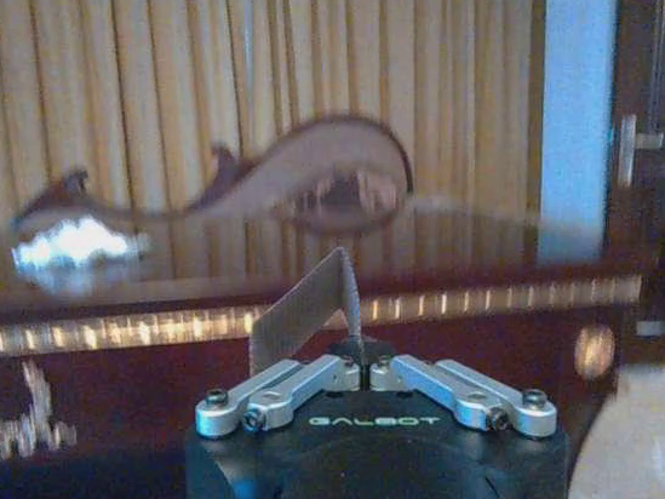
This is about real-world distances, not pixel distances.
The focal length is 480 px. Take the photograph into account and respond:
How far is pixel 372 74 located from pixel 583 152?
3.691 feet

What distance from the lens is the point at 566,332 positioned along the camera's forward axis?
0.468 metres

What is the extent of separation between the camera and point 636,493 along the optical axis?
1.259m

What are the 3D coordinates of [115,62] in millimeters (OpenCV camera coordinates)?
(-1052, -910, 2274)

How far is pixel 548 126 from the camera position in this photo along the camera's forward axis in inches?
88.87

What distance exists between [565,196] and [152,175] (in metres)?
2.006

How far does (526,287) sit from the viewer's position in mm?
448

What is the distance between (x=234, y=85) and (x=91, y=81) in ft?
2.238

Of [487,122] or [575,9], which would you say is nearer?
[575,9]

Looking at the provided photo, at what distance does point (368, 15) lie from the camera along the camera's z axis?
2.446m

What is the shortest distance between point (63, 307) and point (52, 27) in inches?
93.97

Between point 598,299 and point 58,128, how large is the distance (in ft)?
8.235

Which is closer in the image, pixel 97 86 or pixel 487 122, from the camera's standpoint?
pixel 97 86

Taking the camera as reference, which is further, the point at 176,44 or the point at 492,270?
the point at 176,44

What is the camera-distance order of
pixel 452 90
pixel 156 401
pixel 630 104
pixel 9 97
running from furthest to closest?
pixel 452 90 > pixel 9 97 > pixel 630 104 > pixel 156 401

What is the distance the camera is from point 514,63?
2.609 meters

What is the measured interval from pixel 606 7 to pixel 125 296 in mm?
2091

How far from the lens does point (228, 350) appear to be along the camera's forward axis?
1.382ft

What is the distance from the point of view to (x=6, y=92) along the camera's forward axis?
2.225m

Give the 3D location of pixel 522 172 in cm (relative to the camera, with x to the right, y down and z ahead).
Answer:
(110.9, -44.8, 273.6)

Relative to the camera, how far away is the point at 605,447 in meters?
1.445

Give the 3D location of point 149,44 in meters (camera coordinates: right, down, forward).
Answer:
(-0.891, -1.003, 2.283)

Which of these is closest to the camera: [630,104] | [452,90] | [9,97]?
[630,104]
